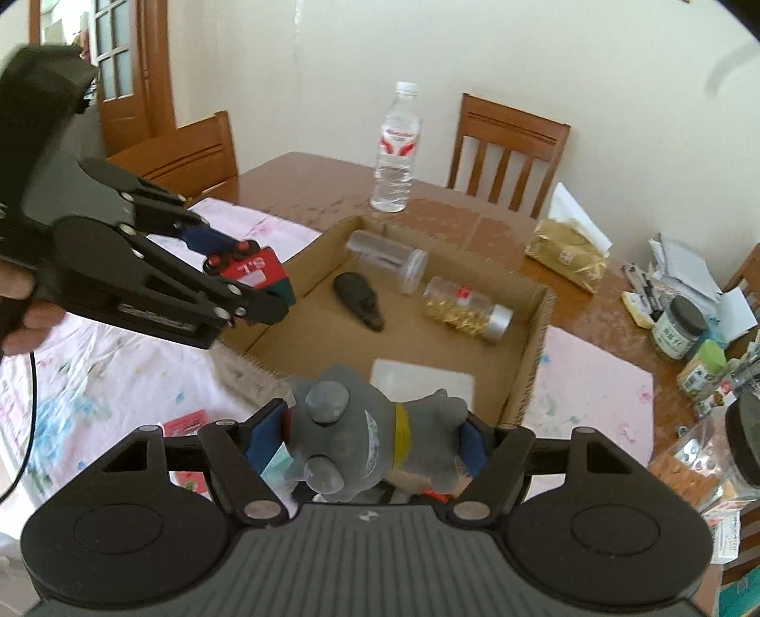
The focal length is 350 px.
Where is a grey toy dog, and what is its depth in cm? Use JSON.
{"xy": [366, 442], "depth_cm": 10.8}
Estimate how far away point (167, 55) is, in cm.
125.9
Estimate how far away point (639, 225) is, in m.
0.992
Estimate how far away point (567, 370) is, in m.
0.360
